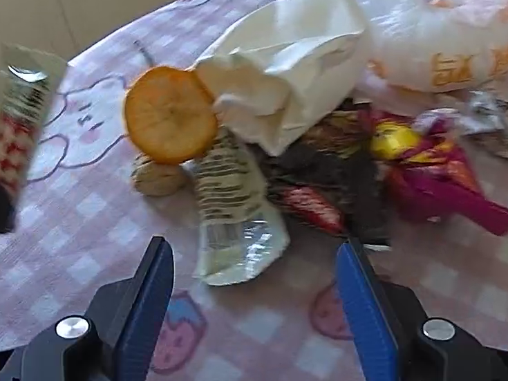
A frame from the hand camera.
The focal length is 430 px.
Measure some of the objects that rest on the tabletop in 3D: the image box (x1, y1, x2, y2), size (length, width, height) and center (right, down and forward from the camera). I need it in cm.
- walnut: [131, 154, 190, 196], [2.3, 1.2, 1.5], [-4.0, -0.5, 18.4] cm

